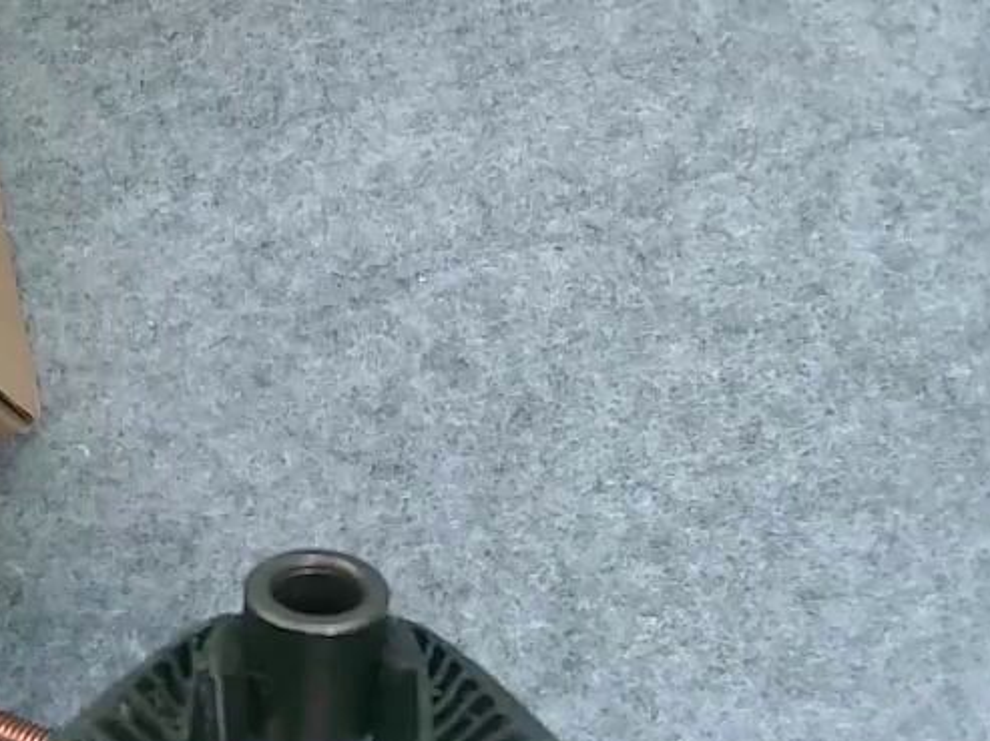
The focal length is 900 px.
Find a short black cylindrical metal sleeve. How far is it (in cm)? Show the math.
Pixel: (314, 621)
Endpoints: (250, 685), (372, 701)
Size in the image = √((372 − 250)² + (701 − 685)²) = 123 px
Actual size ≈ 1.6 cm
Distance = focal length × actual size ÷ size in the image = 900 × 1.6 ÷ 123 = 11.7 cm
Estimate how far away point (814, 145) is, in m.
0.218
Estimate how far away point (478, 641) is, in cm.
19.0
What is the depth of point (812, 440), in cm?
19.8
